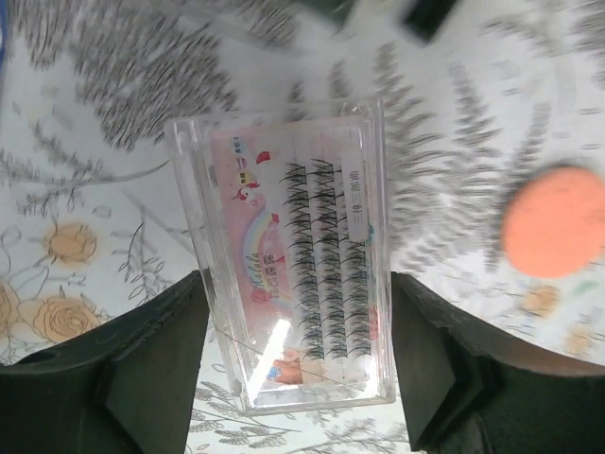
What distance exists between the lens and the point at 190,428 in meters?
0.110

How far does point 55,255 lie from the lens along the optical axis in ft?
0.573

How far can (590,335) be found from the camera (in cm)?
20.8

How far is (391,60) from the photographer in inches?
6.19

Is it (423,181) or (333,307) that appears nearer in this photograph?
(333,307)

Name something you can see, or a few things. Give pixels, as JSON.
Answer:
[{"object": "clear lash case", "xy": [286, 208]}]

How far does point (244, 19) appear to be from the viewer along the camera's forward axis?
0.149m

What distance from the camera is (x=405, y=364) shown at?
0.125 metres

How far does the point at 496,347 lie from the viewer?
7.7 centimetres

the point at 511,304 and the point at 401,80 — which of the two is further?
the point at 511,304

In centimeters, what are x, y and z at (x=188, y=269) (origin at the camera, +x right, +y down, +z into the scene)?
(-5.0, 1.9, 18.0)

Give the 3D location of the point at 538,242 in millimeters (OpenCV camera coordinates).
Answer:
(107, 7, 181)

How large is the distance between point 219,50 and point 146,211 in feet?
0.232

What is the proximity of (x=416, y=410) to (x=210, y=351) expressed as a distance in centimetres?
11.3

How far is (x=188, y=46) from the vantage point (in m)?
0.151

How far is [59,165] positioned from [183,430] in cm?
11.6

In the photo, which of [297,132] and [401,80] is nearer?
[297,132]
